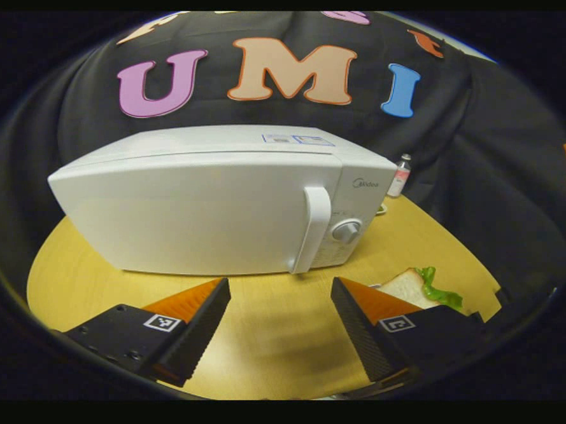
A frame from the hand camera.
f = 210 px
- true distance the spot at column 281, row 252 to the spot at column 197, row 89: 52.6 centimeters.
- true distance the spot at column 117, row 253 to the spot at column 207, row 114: 46.7 centimeters.
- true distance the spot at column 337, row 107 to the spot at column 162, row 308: 62.2 centimeters.
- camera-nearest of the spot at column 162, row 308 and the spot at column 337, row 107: The spot at column 162, row 308.
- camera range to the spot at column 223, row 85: 43.7 centimeters.
